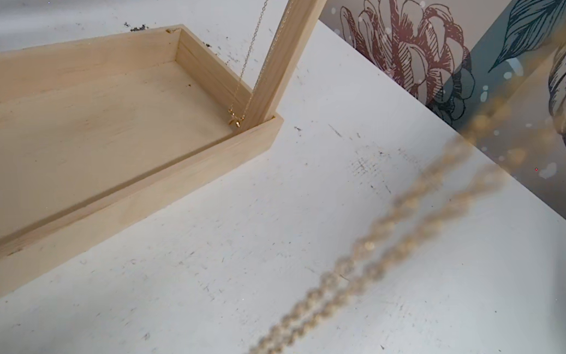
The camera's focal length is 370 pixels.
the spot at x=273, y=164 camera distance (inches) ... 14.6
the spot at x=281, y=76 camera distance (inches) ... 12.4
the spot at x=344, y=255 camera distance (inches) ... 13.0
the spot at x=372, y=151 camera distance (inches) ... 18.2
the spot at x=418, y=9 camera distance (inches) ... 24.7
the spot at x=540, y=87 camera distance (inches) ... 22.7
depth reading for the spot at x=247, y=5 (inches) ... 22.7
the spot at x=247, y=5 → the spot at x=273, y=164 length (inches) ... 12.3
